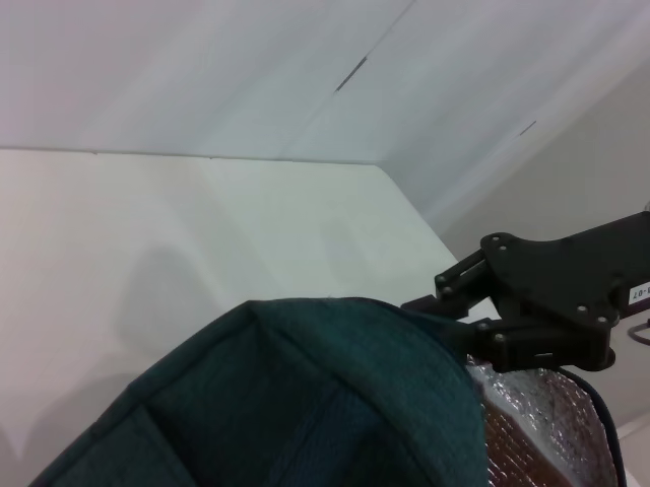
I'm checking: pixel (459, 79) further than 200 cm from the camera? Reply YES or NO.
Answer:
NO.
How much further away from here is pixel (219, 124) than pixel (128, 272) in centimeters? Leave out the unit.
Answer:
12.2
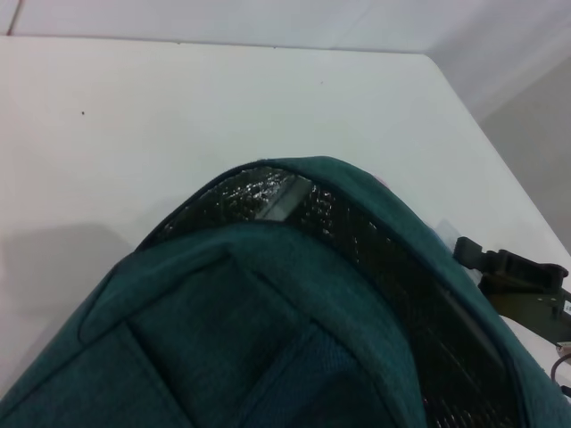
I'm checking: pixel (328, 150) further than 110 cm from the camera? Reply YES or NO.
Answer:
NO.
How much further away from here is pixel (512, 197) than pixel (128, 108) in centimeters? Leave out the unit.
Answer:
38.0
